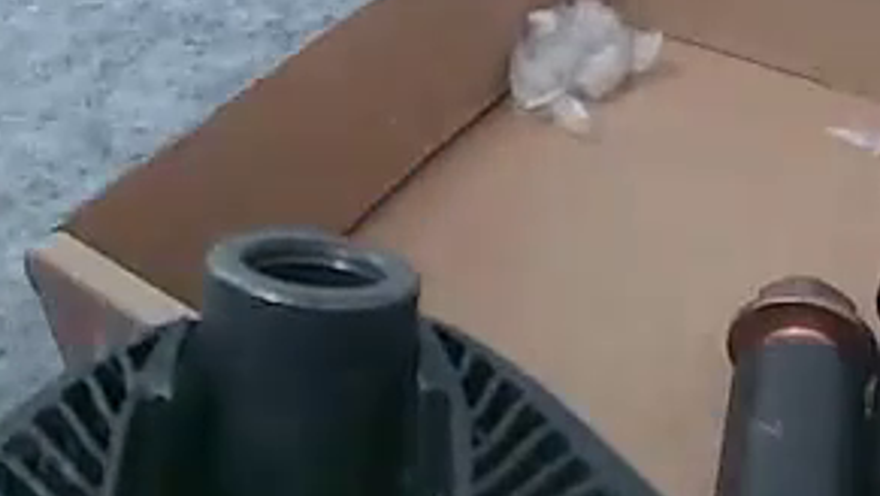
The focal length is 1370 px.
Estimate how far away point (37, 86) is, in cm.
32.9
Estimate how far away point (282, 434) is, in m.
0.119
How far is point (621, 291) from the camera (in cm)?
25.2
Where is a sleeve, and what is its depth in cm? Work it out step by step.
Position in the image: (297, 473)
Edges: (182, 451), (411, 466)
Size in the image = √((411 - 182)² + (466 - 451)²) = 229 px
True size ≈ 2.1 cm
Distance = focal length · true size / size in the image = 1370 · 2.1 / 229 = 12.6 cm
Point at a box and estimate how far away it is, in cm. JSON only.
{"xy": [591, 234], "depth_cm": 26.5}
